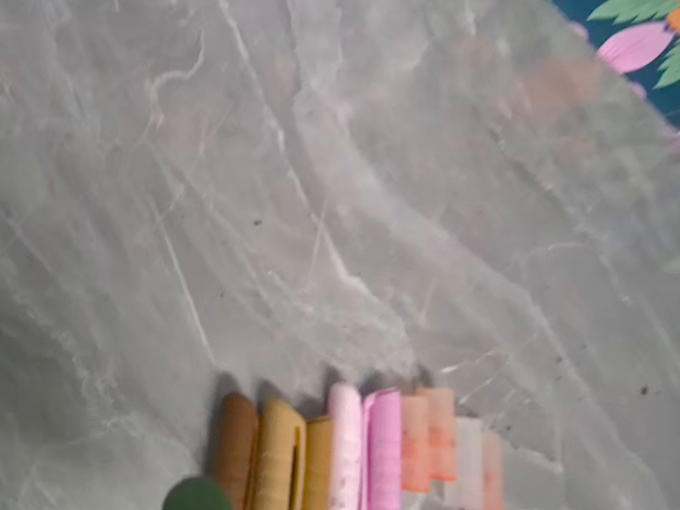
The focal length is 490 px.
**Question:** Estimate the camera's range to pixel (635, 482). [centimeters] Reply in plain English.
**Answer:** Looks like 34.4 centimeters.

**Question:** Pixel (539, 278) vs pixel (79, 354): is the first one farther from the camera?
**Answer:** Yes.

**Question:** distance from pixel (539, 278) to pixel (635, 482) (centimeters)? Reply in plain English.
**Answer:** That's roughly 12.5 centimeters.

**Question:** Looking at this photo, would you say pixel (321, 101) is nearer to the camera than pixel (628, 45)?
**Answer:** Yes.

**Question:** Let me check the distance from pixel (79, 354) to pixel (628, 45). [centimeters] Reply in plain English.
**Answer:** Roughly 50.7 centimeters.

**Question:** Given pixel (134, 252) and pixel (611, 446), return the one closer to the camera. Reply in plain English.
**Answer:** Pixel (134, 252), I think.

